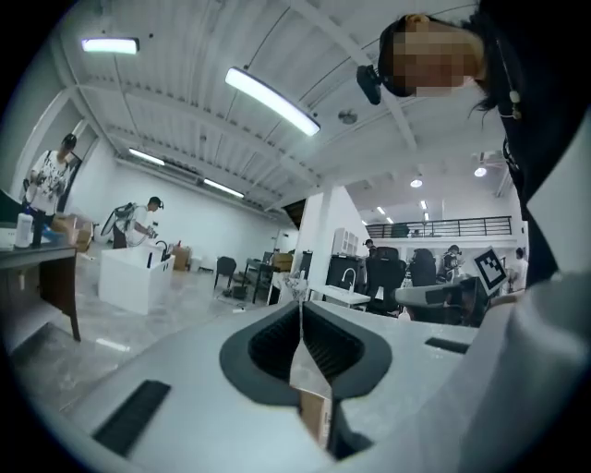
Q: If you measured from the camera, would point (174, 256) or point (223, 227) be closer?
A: Point (174, 256)
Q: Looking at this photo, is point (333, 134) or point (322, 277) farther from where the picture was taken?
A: Point (322, 277)
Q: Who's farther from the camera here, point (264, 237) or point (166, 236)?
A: Point (264, 237)
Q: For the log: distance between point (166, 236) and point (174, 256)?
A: 1.85 m
